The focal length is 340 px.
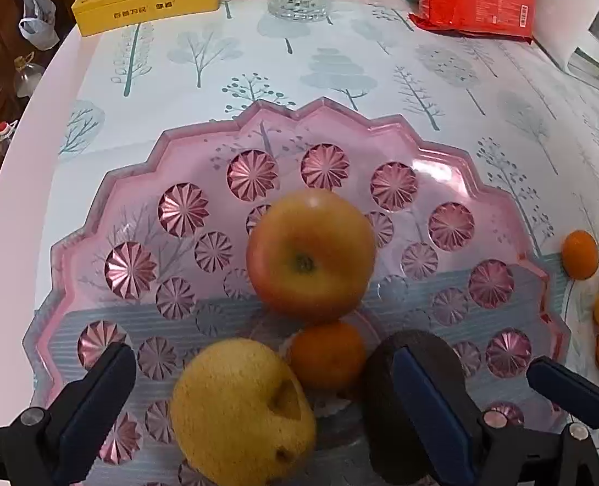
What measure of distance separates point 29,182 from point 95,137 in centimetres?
7.0

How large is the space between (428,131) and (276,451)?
277 mm

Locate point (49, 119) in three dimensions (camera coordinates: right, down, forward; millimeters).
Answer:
(-232, -121, 241)

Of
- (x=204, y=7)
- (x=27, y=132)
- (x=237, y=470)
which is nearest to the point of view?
(x=237, y=470)

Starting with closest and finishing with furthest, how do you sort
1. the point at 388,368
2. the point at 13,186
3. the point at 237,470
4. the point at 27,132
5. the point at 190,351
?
the point at 237,470, the point at 388,368, the point at 190,351, the point at 13,186, the point at 27,132

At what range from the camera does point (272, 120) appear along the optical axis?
17.7 centimetres

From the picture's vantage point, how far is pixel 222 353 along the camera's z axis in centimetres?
13.3

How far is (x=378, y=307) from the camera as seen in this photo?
204 mm

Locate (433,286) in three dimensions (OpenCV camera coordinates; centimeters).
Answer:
(8.3, 2.6, 19.6)

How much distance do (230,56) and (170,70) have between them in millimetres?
61

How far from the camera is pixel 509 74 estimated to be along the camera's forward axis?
36.8cm

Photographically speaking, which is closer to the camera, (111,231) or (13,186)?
(111,231)

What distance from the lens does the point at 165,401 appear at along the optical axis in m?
0.150

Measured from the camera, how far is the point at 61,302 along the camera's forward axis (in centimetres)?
12.5

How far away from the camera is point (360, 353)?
16.0 cm

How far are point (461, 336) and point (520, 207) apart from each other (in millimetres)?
161

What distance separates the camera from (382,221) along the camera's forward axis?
0.661 ft

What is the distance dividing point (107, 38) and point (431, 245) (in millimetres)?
402

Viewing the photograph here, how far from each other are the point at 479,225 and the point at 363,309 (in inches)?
3.47

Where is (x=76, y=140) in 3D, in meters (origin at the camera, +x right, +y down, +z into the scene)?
(-0.187, -0.091, 0.234)

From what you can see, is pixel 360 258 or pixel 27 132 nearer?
pixel 360 258

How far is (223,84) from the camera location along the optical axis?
273mm

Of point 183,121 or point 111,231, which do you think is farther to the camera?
point 183,121
